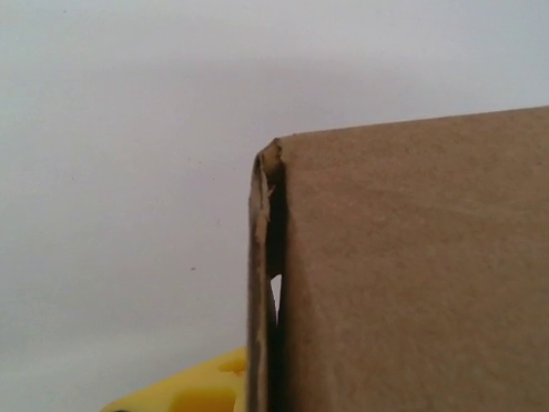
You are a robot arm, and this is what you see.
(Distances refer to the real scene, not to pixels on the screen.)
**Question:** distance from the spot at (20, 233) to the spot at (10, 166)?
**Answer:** Approximately 3.8 cm.

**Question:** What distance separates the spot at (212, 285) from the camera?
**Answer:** Approximately 23.0 cm.

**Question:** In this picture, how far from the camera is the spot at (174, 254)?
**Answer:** Approximately 23.1 cm.

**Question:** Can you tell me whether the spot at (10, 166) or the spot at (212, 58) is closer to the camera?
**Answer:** The spot at (10, 166).

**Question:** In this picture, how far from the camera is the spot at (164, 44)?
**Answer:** Approximately 28.8 cm.

